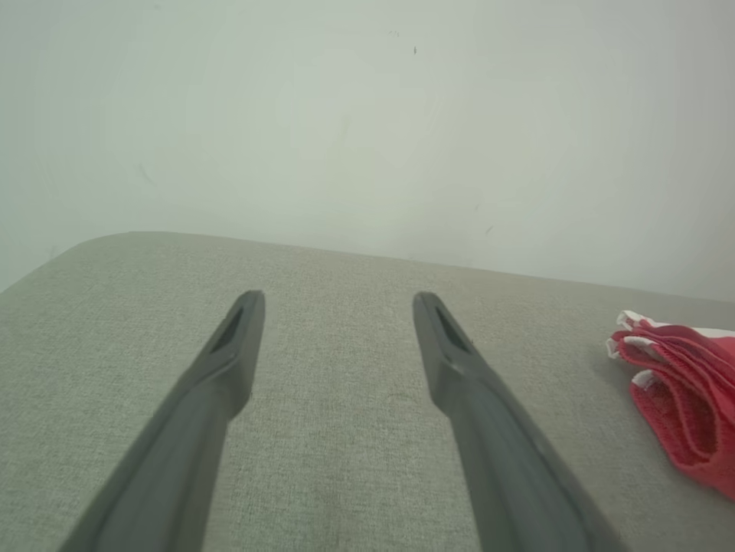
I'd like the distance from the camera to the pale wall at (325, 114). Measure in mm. 567 millimetres
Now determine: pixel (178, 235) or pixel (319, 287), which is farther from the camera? Pixel (178, 235)
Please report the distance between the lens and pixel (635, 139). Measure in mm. 617 millimetres
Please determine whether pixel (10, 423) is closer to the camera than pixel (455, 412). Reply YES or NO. NO
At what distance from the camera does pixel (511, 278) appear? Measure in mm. 471 millimetres
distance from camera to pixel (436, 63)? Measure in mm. 551 millimetres
